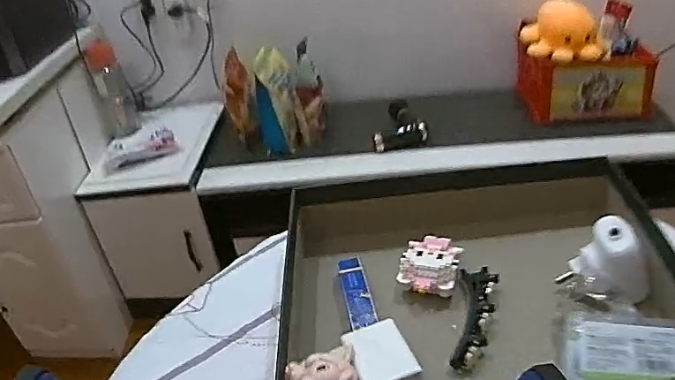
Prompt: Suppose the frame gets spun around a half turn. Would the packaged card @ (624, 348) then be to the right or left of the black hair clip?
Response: left

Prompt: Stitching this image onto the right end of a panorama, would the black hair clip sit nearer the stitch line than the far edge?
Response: no

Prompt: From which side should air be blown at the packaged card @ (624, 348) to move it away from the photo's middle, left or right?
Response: left

